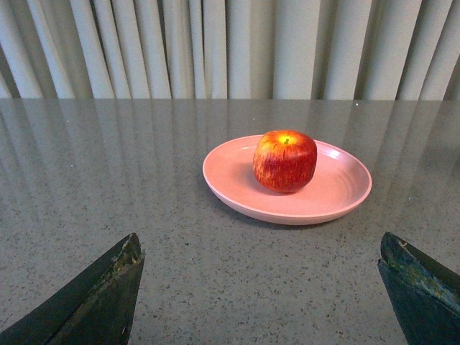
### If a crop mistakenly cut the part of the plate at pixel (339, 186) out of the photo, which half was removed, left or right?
right

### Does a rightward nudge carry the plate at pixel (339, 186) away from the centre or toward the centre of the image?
away from the centre

